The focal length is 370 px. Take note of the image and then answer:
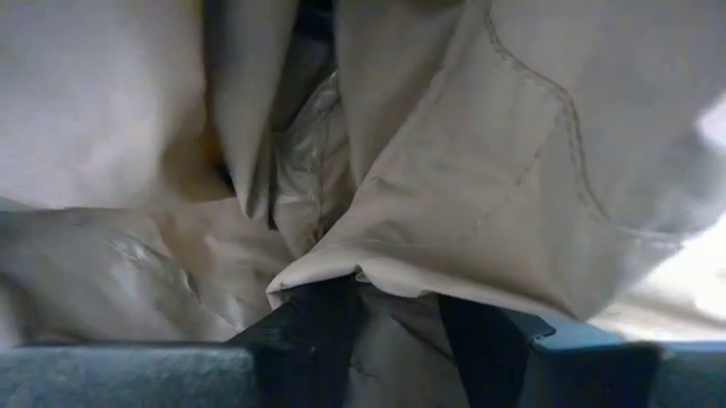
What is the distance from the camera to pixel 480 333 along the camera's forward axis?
7.7 centimetres

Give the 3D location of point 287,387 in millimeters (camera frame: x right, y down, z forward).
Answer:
(-9, 20, 40)

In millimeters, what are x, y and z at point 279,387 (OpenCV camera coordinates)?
(-9, 19, 38)

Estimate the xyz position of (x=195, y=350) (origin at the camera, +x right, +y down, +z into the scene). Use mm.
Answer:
(-16, 13, 34)

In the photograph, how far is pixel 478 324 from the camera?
0.258ft

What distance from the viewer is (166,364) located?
1.35 inches

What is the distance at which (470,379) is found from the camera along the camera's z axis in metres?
0.084

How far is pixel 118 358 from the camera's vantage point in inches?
1.34

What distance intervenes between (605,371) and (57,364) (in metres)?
0.060

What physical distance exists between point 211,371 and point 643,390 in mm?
46

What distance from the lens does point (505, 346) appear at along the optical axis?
0.222 feet

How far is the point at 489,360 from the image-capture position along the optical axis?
0.074m

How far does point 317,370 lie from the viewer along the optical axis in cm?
5.4

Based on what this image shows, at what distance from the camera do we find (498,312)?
7.2 cm
